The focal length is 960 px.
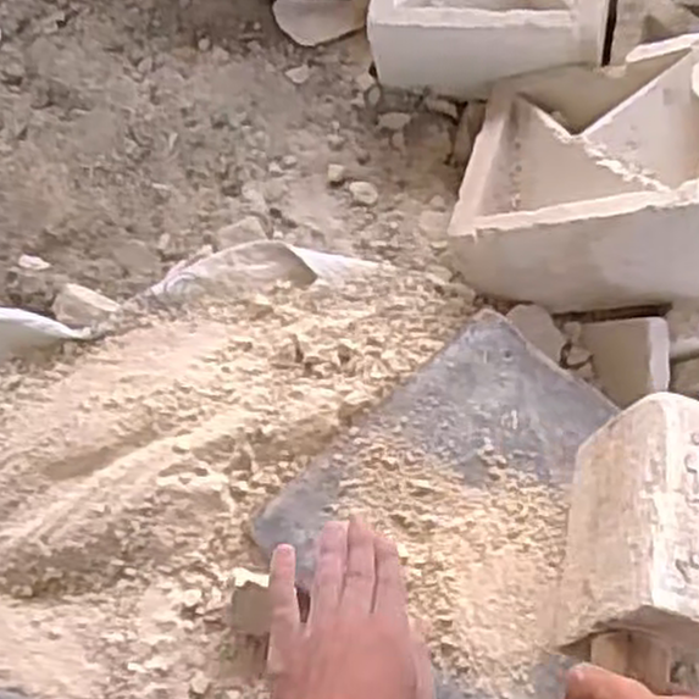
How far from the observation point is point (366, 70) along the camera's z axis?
89.6 centimetres

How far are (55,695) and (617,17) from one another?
704 mm

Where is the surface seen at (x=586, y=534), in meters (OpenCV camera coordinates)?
(0.142, 0.111, 0.567)

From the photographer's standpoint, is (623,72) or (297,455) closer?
(297,455)

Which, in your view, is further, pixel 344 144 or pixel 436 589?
pixel 344 144

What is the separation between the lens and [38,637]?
2.073 ft

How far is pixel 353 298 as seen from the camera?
772mm

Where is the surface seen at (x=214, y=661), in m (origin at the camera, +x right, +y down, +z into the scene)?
(-0.087, 0.201, 0.617)

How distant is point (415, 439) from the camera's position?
0.68 m

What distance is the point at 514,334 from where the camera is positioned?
70.9 cm

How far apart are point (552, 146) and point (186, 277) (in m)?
0.31

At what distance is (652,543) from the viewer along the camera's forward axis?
49.8 cm

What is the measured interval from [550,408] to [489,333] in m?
0.08

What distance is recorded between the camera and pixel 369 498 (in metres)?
0.65

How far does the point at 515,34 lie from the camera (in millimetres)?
798

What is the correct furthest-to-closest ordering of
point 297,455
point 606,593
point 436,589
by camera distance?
point 297,455, point 436,589, point 606,593

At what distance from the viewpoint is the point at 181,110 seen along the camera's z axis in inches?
35.66

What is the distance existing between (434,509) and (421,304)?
187 millimetres

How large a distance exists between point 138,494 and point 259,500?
82 millimetres

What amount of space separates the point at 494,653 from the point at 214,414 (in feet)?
0.84

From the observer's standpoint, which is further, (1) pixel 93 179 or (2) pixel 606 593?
(1) pixel 93 179

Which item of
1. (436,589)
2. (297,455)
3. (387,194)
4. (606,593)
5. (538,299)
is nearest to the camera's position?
(606,593)

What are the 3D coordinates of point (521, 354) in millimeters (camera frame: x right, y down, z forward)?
(126, 4, 700)
